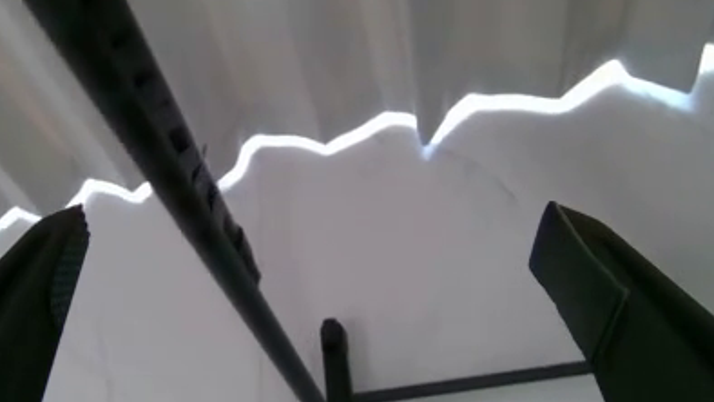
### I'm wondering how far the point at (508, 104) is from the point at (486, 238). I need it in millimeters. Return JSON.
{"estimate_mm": 292}

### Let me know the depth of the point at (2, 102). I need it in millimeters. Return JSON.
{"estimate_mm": 995}

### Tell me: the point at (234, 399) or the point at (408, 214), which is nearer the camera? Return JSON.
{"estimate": "point at (234, 399)"}

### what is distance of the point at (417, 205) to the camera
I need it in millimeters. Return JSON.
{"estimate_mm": 1049}

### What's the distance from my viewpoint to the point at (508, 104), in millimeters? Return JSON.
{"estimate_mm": 1148}

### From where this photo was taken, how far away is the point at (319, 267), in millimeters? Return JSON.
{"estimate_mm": 999}

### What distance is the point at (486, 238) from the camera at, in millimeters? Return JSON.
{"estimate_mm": 995}

